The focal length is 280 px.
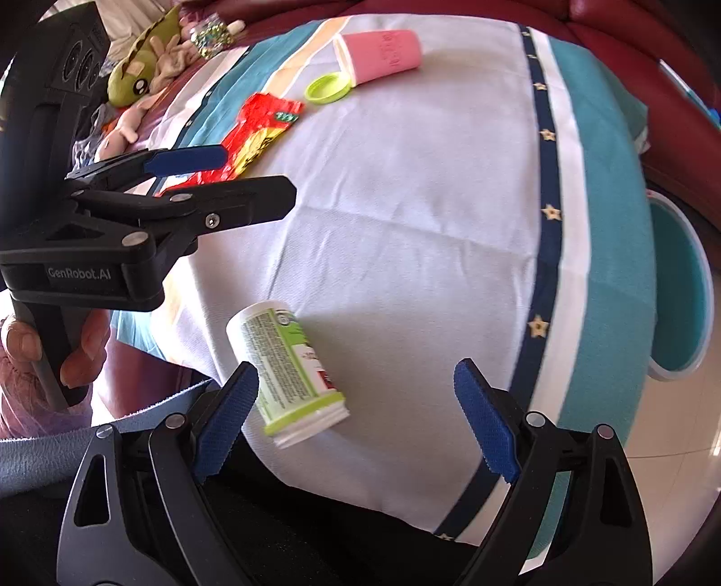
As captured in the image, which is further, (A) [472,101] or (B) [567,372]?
(A) [472,101]

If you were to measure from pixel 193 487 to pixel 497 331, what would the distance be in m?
0.18

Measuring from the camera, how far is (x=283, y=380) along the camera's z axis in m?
0.15

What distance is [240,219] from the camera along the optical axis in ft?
0.32

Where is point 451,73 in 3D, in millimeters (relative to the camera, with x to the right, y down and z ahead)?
(109, -249, 232)

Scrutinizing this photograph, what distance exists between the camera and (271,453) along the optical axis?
18.9 cm

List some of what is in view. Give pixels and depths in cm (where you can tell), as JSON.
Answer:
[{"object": "tipped pink paper cup", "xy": [383, 52]}, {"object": "teal bin", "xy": [681, 289]}, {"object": "green lid", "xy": [327, 89], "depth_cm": 27.3}, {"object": "red snack wrapper", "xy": [253, 135], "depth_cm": 27.9}, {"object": "bottle", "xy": [289, 370], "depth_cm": 15.4}]

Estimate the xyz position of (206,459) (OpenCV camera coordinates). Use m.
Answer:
(-0.045, 0.050, 0.062)

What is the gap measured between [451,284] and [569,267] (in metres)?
0.09

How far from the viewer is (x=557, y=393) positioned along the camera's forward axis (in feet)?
0.47

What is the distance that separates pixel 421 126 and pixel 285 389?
0.24 meters

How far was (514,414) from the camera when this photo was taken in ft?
0.24

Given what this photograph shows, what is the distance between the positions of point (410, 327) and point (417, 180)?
118mm

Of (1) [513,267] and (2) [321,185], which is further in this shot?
(2) [321,185]

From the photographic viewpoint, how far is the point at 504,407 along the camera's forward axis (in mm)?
77

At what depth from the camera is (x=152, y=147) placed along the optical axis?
0.42 m

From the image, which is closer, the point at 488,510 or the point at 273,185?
the point at 273,185

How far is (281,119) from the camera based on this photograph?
0.27 meters
